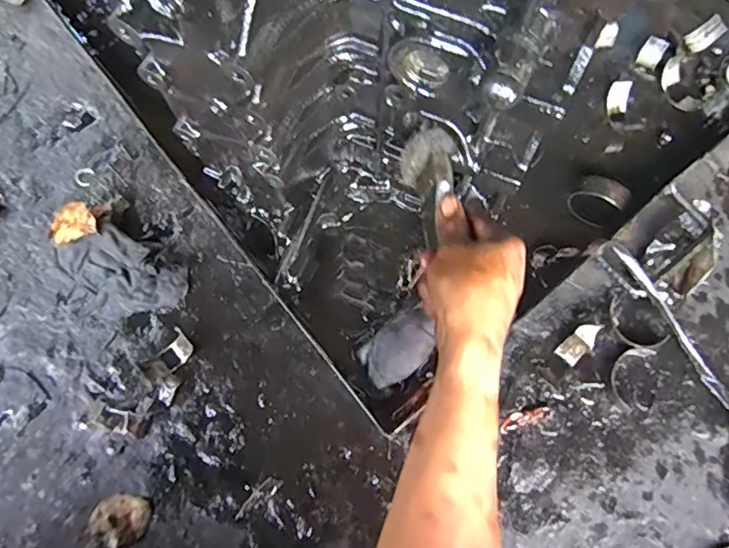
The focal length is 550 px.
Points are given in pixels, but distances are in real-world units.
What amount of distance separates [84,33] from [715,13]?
83.3 centimetres

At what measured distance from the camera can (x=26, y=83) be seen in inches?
27.73

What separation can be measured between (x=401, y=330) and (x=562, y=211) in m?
0.262

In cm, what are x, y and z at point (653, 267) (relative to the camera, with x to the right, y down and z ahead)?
(33.1, -0.7, 62.6)

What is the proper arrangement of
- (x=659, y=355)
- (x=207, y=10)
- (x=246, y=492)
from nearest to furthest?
(x=207, y=10), (x=246, y=492), (x=659, y=355)

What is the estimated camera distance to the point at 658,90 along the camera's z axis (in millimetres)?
706

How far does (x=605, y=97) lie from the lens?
0.691 m

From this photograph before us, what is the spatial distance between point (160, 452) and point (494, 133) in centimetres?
45.9

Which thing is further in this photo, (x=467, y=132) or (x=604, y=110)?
(x=604, y=110)

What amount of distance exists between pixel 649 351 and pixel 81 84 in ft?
2.476

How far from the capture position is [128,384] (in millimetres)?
593

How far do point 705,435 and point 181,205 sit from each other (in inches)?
25.41

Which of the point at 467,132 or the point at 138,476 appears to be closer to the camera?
the point at 467,132

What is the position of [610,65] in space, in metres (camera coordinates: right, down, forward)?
(0.321, -0.272, 0.712)

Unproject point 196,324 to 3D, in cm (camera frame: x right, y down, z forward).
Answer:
(-18.9, 5.6, 61.3)

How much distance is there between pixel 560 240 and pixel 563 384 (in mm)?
170

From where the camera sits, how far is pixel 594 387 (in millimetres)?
600

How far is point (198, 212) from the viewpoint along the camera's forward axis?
0.654 metres

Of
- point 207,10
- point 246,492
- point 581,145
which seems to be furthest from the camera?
point 581,145

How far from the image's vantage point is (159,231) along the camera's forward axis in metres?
0.650

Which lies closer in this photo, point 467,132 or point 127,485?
point 467,132

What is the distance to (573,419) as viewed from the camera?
59.2 centimetres

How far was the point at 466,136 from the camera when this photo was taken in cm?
45.2
